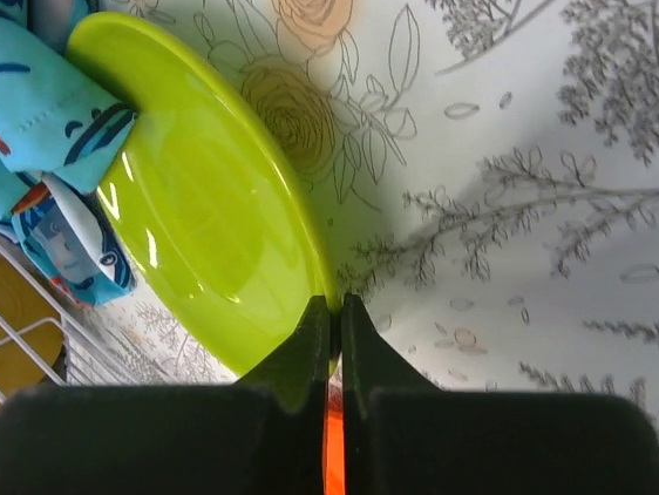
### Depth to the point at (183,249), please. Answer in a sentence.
In this image, the depth of the point at (183,249) is roughly 21.8 centimeters.

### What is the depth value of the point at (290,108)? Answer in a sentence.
The camera is separated from the point at (290,108) by 14.5 centimeters.

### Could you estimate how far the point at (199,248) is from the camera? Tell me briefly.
The depth of the point at (199,248) is 21.0 centimeters.

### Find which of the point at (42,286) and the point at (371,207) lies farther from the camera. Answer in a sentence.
Between the point at (42,286) and the point at (371,207), the more distant from the lens is the point at (42,286).

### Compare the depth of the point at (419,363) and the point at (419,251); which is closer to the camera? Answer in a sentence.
Between the point at (419,363) and the point at (419,251), the one more in the foreground is the point at (419,251).

